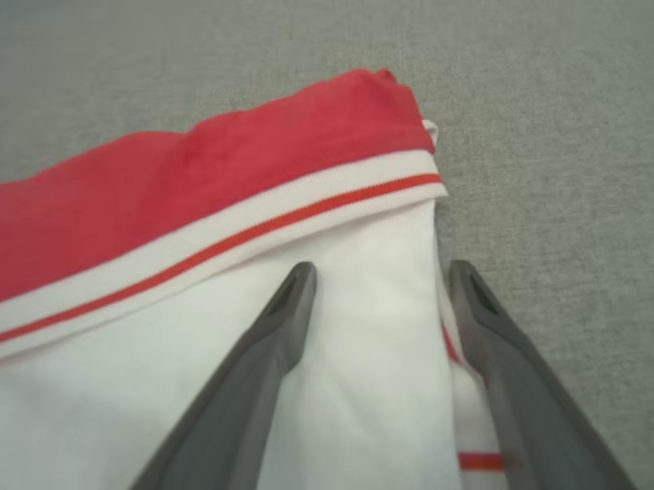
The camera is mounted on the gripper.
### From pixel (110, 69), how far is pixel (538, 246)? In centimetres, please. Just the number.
23.0

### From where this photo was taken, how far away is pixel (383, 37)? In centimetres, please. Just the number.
16.7

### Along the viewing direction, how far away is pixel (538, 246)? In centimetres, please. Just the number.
10.0

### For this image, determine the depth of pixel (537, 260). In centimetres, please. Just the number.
9.8

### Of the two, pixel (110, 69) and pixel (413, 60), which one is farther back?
pixel (110, 69)

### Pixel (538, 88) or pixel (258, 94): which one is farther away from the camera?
pixel (258, 94)

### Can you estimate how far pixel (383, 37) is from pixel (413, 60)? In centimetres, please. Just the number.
2.6

